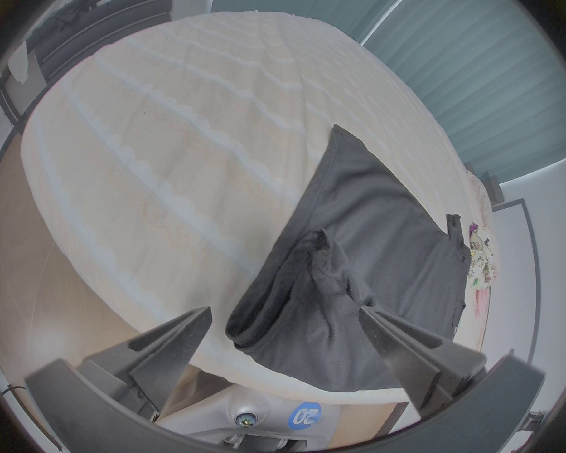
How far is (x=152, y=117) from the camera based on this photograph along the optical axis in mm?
126

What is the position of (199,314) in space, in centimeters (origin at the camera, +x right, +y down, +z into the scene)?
(-4.6, 4.8, 7.7)

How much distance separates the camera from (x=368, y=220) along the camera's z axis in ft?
0.599

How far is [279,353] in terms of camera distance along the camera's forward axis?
0.397 ft

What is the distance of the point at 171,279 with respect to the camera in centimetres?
10.9

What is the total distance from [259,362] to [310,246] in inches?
4.61

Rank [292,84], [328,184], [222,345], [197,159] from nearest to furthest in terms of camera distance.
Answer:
[222,345] → [197,159] → [328,184] → [292,84]

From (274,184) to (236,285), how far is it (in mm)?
102

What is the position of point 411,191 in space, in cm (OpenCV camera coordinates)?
(25.3, -7.1, 26.5)

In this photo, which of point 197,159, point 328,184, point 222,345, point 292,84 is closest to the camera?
point 222,345

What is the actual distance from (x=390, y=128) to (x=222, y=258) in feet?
1.418

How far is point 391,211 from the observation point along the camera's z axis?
0.204 m

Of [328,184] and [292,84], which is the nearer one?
[328,184]

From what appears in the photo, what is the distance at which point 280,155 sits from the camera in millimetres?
171

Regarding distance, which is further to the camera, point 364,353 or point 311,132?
point 311,132

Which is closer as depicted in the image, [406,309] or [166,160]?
[166,160]

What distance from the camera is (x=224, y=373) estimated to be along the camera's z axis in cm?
11.1

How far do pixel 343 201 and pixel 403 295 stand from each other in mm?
163

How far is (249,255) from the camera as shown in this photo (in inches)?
5.38

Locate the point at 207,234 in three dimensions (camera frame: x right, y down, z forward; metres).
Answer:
(-0.062, 0.007, 0.127)

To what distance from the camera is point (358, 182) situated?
190 millimetres

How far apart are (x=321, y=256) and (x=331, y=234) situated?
0.026 metres

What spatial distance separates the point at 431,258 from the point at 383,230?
160 mm
